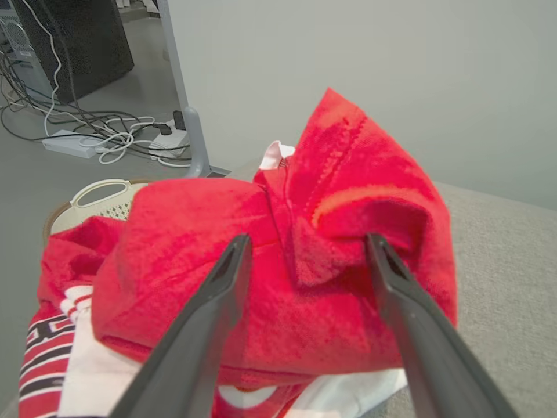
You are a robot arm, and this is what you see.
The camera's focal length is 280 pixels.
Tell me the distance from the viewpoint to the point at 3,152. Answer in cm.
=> 109.2cm
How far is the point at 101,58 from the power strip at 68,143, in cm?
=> 63.8cm
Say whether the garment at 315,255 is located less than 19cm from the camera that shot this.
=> yep
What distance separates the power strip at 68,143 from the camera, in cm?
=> 109.3cm
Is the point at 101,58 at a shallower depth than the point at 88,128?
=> nope
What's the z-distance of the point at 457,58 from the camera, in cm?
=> 44.0cm
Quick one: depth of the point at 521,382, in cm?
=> 14.2cm
